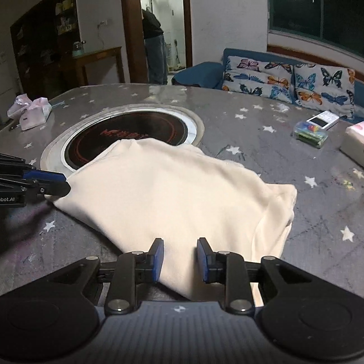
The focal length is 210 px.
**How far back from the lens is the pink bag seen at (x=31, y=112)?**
0.459 m

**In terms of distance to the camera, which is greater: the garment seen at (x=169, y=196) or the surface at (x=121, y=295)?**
the garment seen at (x=169, y=196)

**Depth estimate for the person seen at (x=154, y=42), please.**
2.520 m

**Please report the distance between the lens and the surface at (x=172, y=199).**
0.205 m

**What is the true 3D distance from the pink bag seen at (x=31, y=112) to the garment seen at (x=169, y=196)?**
0.534 m

